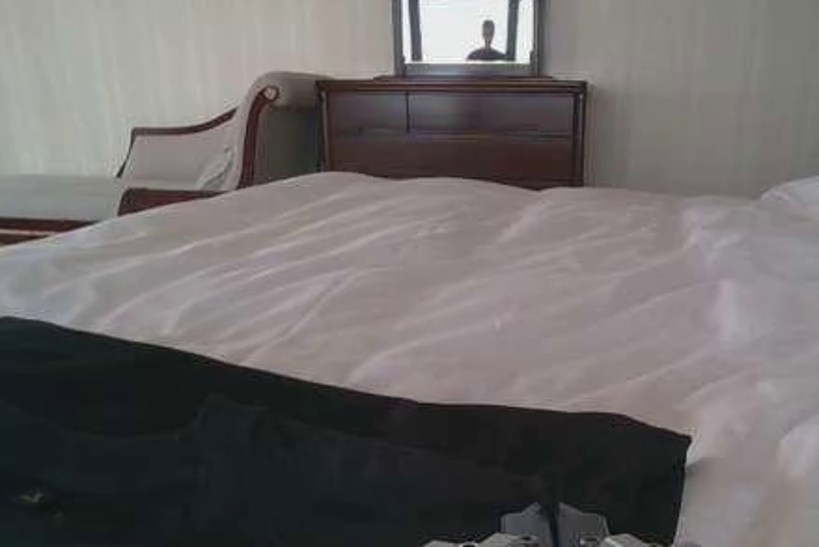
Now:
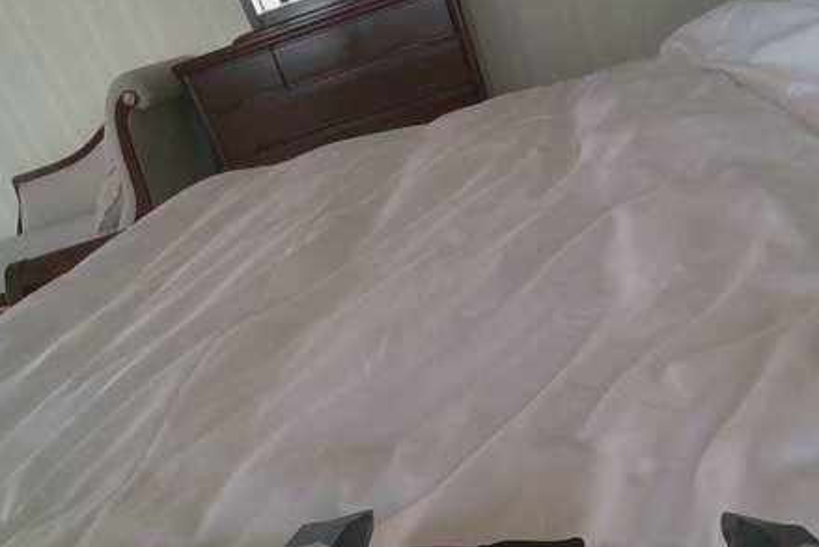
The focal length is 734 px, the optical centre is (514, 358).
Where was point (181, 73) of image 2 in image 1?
[321, 89]
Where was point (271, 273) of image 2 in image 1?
[404, 244]
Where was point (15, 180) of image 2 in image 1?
[135, 130]
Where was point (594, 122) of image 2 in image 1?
[703, 223]
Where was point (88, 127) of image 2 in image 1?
[218, 107]
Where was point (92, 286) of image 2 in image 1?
[228, 214]
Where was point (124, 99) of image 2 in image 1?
[265, 93]
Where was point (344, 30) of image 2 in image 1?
[475, 99]
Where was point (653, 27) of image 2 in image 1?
[745, 189]
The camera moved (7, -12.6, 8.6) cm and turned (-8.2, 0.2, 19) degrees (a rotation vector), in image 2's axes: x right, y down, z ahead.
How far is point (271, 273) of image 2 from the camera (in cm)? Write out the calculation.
Match in image 1: (404, 244)
Lens distortion: small
Corrected for the turn = (404, 244) rotated by (8.2, -0.2, -19) degrees = (348, 180)
Disparity in y = 180 - 273 = -93 px
Pixels from centre = 180 - 358 = -178 px
Depth = (focal length · move down - pixels from centre · move ahead) / disparity = (734 · (-12.6) - (-178) · 8.6) / (-93) = (-9248.4 - (-1530.8)) / (-93) = -7717.6 / (-93) = 83.0 cm
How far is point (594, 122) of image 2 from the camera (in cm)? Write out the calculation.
Match in image 1: (703, 223)
Lens distortion: small
Corrected for the turn = (703, 223) rotated by (8.2, -0.2, -19) degrees = (634, 56)
Disparity in y = 56 - 122 = -66 px
Pixels from centre = 56 - 358 = -302 px
Depth = (focal length · move down - pixels from centre · move ahead) / disparity = (734 · (-12.6) - (-302) · 8.6) / (-66) = (-9248.4 - (-2597.2)) / (-66) = -6651.2 / (-66) = 100.8 cm
